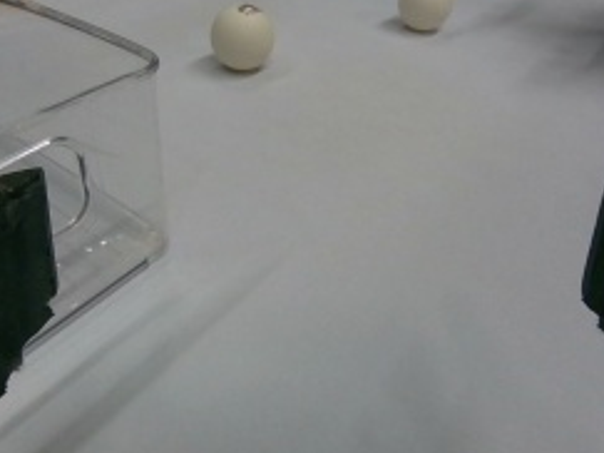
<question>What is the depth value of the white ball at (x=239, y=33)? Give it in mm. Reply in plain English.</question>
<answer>The white ball at (x=239, y=33) is at a depth of 324 mm.</answer>
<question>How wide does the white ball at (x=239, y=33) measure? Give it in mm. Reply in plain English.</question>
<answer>A grasp on the white ball at (x=239, y=33) requires a jaw opening of about 36 mm.</answer>
